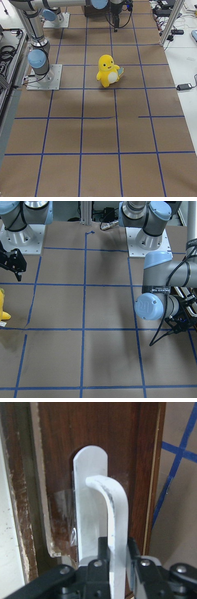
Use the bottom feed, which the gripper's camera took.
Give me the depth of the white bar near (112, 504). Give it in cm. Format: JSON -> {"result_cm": 11.8}
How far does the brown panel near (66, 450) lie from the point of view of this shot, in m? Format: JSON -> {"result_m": 0.129}
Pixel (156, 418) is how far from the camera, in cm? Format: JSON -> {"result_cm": 24.9}
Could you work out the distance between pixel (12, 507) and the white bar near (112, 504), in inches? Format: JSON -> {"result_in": 4.1}
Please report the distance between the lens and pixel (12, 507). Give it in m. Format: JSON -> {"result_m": 0.176}
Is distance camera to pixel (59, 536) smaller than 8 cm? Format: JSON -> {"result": false}
